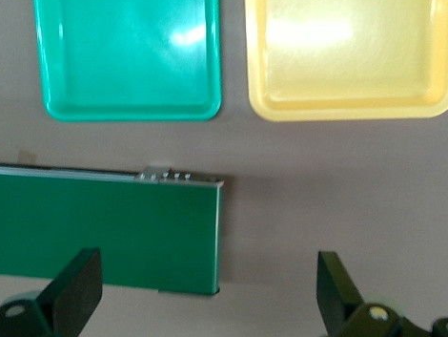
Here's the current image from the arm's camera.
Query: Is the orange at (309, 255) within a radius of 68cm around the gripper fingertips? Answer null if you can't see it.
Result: null
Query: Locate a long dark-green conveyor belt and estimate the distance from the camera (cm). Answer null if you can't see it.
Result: (73, 233), 49.2cm
